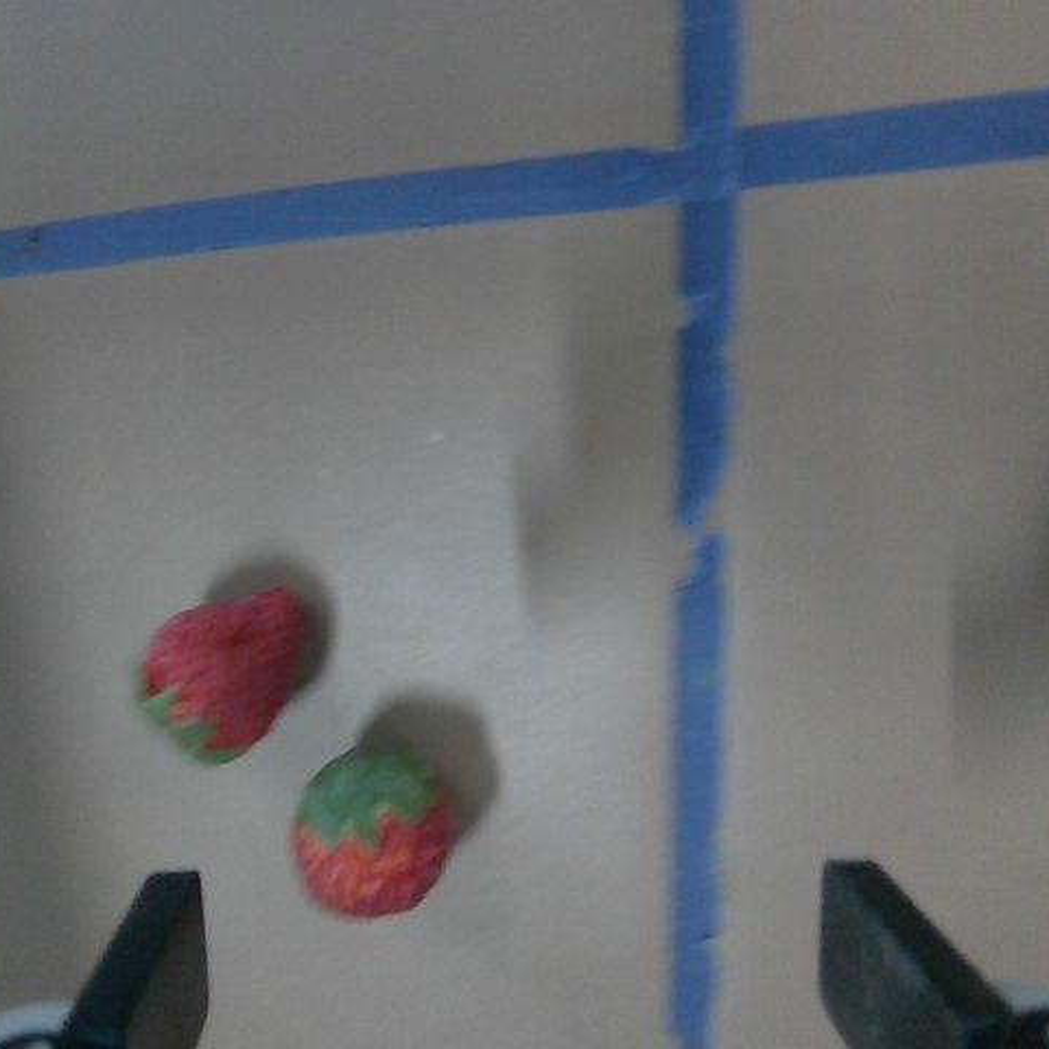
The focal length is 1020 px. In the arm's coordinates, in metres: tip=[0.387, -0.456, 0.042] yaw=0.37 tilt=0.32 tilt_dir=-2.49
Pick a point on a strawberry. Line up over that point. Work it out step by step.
Strawberry: at (374, 829)
Spot straight below the gripper: (563, 770)
Offset right in the image ≈ -0.035 m
Offset up in the image ≈ -0.009 m
Image right, in the arm's axes = (cos(yaw), sin(yaw)) = (cos(0.37), sin(0.37)) = (0.932, 0.362)
Image up, in the arm's axes = (-sin(yaw), cos(yaw)) = (-0.362, 0.932)
Move = offset right * image right + offset up * image up = -0.035 * (0.932, 0.362) + (-0.009) * (-0.362, 0.932) = (-0.029, -0.021) m
New position = tip + move = (0.387, -0.456) + (-0.029, -0.021) = (0.358, -0.477) m
Distance to move = sqrt((-0.029)^2 + (-0.021)^2) = 0.036 m
Lined up before moving (within 0.02 m)? 0.036 >= 0.02, so no
